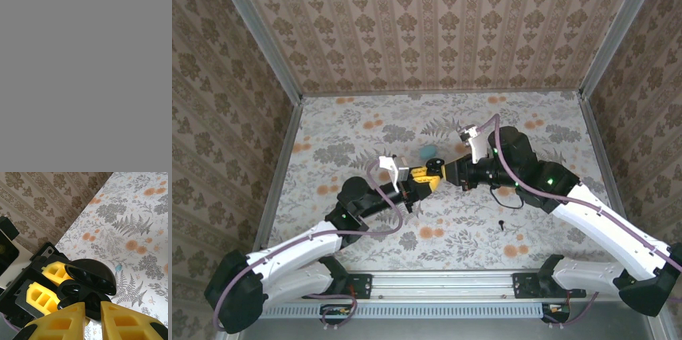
Query: Estimate how far from the lens pixel (13,231) is.
Result: about 14.4 cm
Query: The case at pixel (90,275) to pixel (137,194), how far?
Result: about 55.6 cm
Query: Would you say the case at pixel (90,275) or pixel (146,256) is farther from the camera?
Result: pixel (146,256)
Query: How much is the distance from pixel (93,250) to pixel (140,229)?
Result: about 18.8 cm
